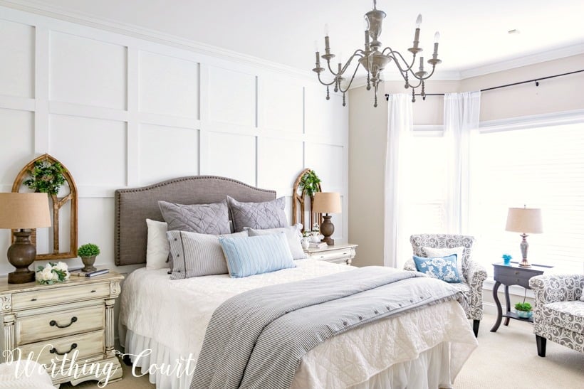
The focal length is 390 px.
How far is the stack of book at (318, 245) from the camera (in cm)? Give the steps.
Endpoints: (309, 245), (328, 245)
Physical size ≈ 22.3 cm
Size in the image = 328 - 309 = 19 px
Depth = focal length * physical size / size in the image = 390 * 22.3 / 19 = 457.7 cm
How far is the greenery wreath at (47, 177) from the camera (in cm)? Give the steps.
Endpoints: (28, 170), (64, 185)
Physical size ≈ 30.4 cm
Size in the image = sqrt((64 - 28)^2 + (185 - 170)^2) = 39 px
Depth = focal length * physical size / size in the image = 390 * 30.4 / 39 = 304.0 cm
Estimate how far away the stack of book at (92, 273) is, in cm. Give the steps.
Endpoints: (69, 272), (109, 272)
Physical size ≈ 30.4 cm
Size in the image = 109 - 69 = 40 px
Depth = focal length * physical size / size in the image = 390 * 30.4 / 40 = 296.4 cm
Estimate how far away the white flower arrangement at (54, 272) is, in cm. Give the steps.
Endpoints: (35, 277), (68, 270)
Physical size ≈ 24.2 cm
Size in the image = sqrt((68 - 35)^2 + (277 - 270)^2) = 34 px
Depth = focal length * physical size / size in the image = 390 * 24.2 / 34 = 277.6 cm
